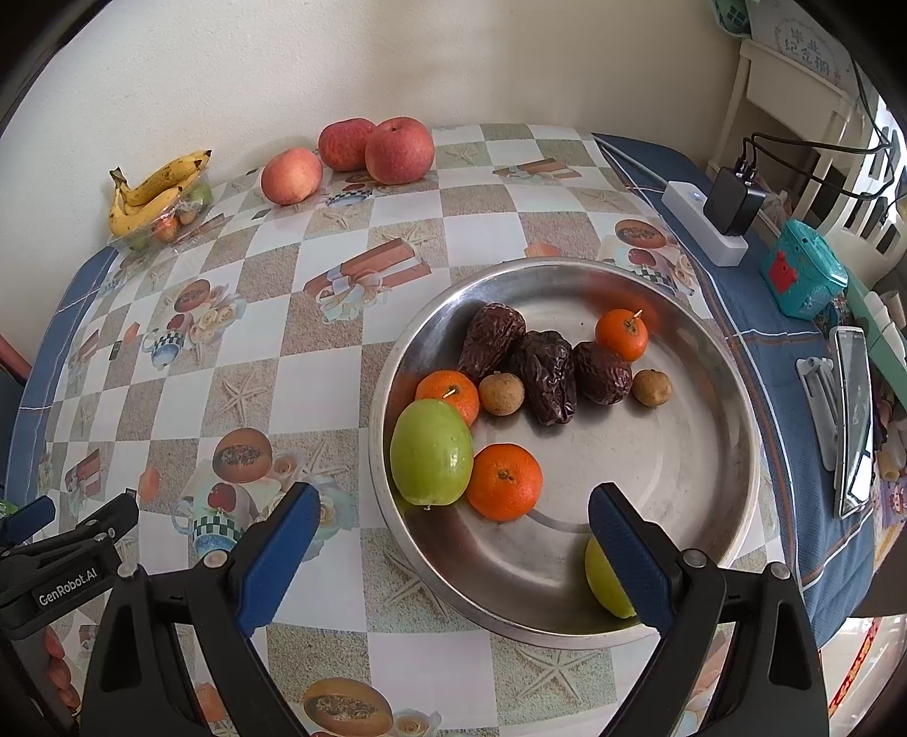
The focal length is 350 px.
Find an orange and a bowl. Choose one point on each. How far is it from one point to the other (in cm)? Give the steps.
Orange: pixel (505, 482), depth ≈ 15.5 cm
Bowl: pixel (732, 397), depth ≈ 16.8 cm
Gap in the image plane ≈ 15.7 cm
Depth gap = 16.8 − 15.5 = 1.3 cm
Straight-line distance = √(gap in the image plane² + depth gap²) = √(15.7² + 1.3²) = 15.8 cm
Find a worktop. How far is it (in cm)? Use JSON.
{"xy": [397, 227], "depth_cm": 27.5}
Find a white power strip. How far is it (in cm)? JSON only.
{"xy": [703, 230], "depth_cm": 25.8}
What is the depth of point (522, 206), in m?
0.277
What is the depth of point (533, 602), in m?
0.145
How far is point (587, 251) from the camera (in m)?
0.253
